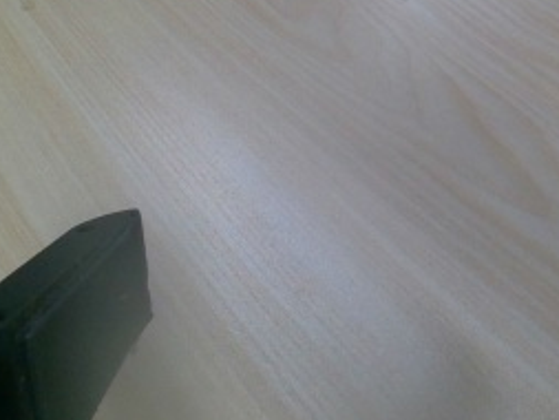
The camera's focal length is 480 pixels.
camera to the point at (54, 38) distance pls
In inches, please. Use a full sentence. The point at (54, 38) has a depth from the camera of 7.9 in.
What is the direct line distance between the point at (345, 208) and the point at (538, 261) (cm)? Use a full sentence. The straight-line distance between the point at (345, 208) and the point at (538, 261) is 6.3 cm.
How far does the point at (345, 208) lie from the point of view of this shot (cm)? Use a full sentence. From the lens, the point at (345, 208) is about 15.8 cm away.
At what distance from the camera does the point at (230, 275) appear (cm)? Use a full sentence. The range from the camera to the point at (230, 275) is 15.0 cm.
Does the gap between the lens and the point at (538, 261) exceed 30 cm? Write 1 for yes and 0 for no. 0
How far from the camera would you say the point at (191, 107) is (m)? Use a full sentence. The depth of the point at (191, 107) is 0.181 m.
